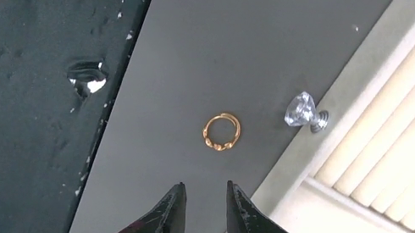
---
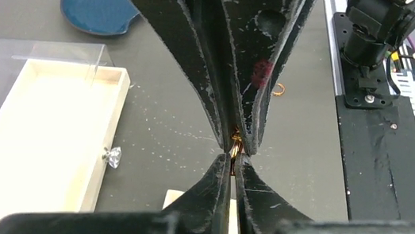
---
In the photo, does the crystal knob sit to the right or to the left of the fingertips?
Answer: left
